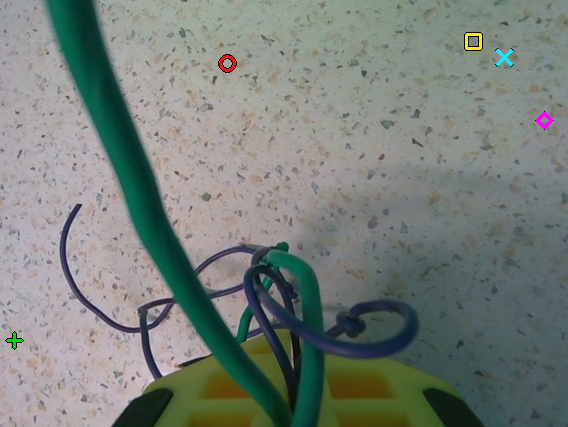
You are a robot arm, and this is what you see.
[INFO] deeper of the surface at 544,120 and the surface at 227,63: The surface at 227,63.
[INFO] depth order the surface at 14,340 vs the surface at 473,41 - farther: The surface at 14,340.
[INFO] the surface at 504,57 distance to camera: 12 cm.
